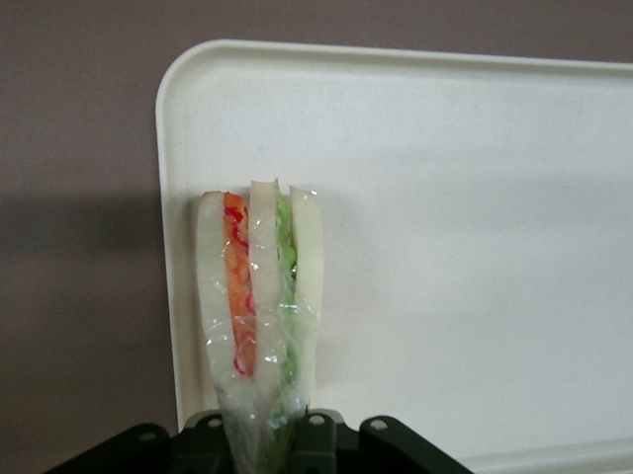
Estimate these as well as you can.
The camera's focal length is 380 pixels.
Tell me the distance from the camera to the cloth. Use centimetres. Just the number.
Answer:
no cloth in this image
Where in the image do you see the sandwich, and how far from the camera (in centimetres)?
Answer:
(260, 297), 13.3 centimeters
